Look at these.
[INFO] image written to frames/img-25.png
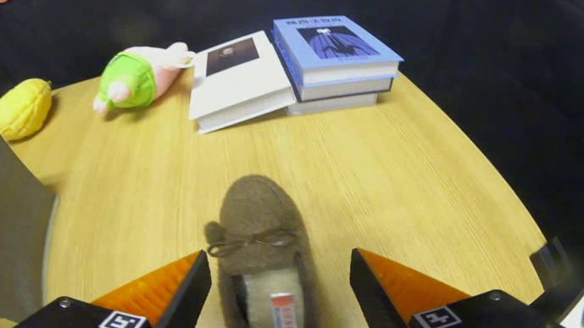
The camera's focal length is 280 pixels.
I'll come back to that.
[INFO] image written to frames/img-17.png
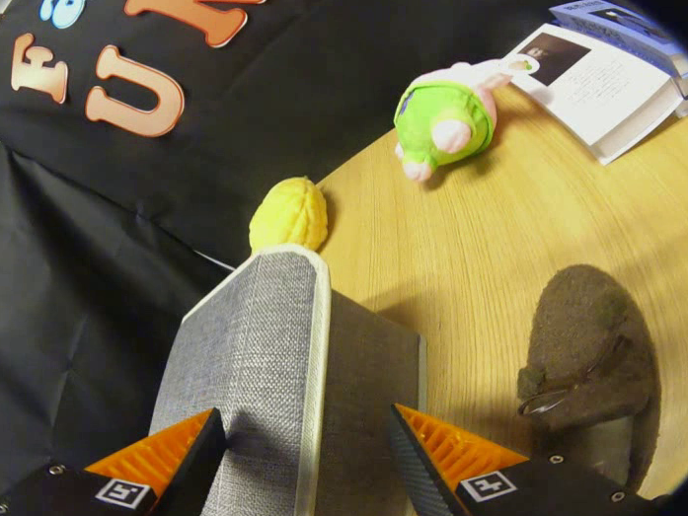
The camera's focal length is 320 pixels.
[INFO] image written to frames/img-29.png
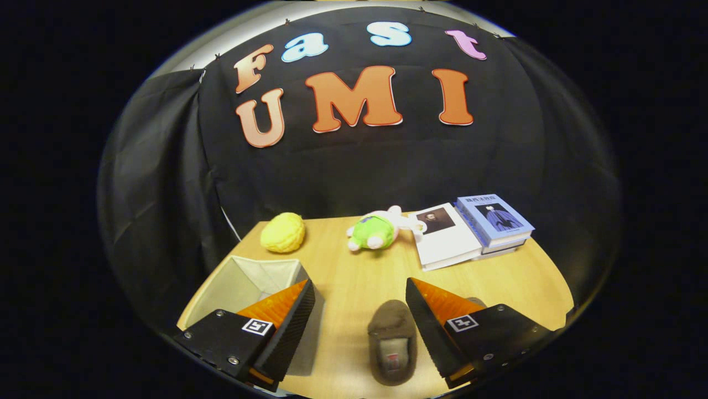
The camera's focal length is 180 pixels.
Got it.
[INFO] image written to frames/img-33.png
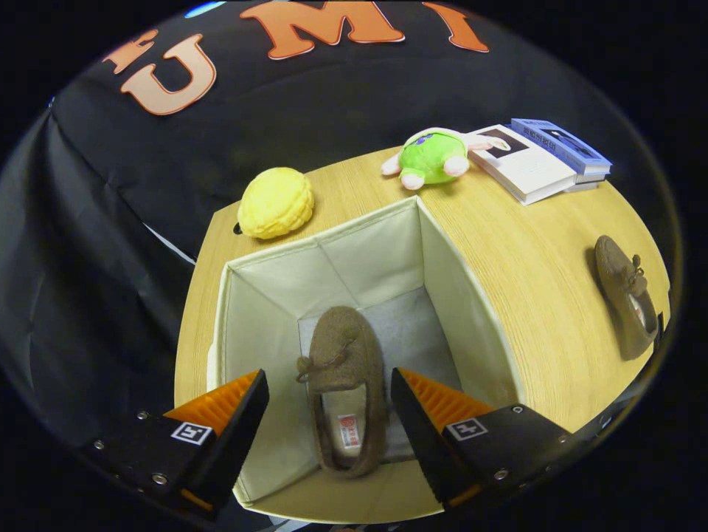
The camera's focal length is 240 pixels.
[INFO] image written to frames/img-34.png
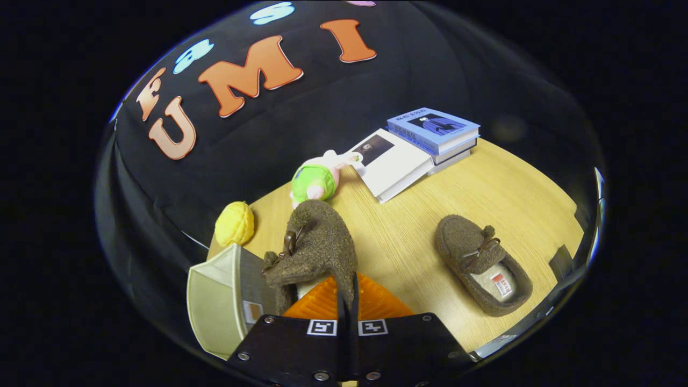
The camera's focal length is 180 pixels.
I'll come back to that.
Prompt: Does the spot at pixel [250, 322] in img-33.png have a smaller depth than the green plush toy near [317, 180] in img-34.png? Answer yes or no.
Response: Yes.

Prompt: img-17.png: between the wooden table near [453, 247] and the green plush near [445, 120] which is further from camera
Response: The wooden table.

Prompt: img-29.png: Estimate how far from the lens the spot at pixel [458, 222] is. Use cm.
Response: 48 centimeters.

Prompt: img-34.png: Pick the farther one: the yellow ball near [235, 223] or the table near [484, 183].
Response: The yellow ball.

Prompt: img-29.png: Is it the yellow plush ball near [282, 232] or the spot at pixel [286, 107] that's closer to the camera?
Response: The yellow plush ball near [282, 232].

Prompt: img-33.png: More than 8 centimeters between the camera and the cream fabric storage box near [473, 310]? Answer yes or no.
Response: Yes.

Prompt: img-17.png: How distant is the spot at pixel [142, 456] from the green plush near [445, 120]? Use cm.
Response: 36 centimeters.

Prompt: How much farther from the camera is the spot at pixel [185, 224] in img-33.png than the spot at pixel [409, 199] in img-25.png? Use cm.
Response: 43 centimeters.

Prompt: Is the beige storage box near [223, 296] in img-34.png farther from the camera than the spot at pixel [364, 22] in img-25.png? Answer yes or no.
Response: No.

